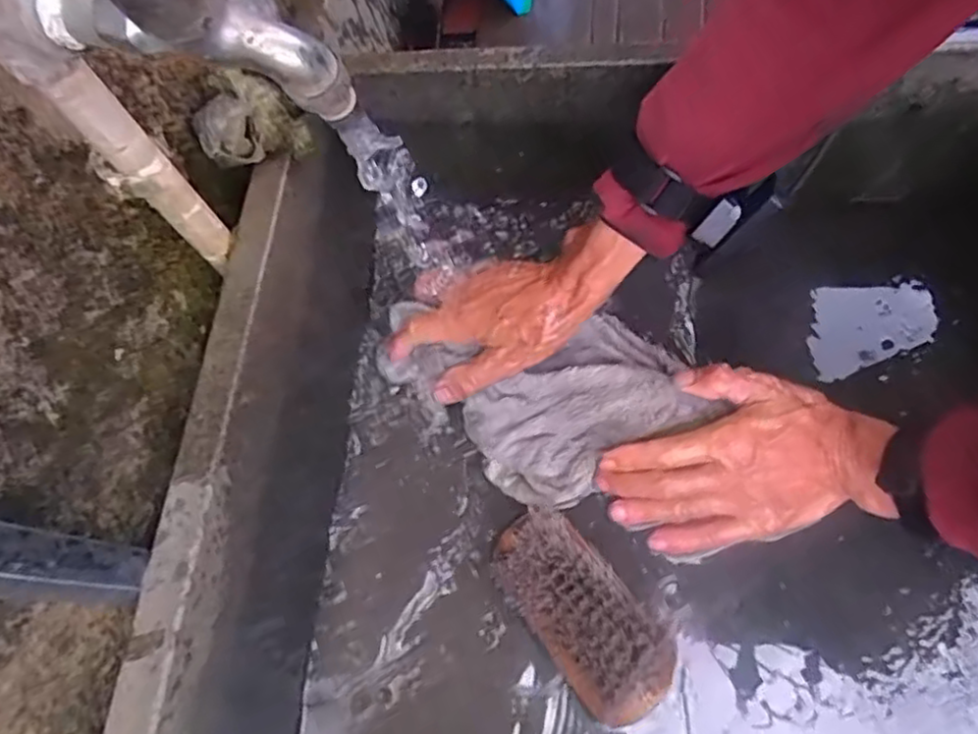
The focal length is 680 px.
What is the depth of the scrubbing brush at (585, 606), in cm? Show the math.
Edges: (504, 530), (658, 705)
Actual size parallel to the image plane: about 14.3 cm
Apparent size = sqrt((658 - 504)^2 + (705 - 530)^2) = 233 px
Distance = focal length * actual size / apparent size = 680 * 14.3 / 233 = 41.7 cm
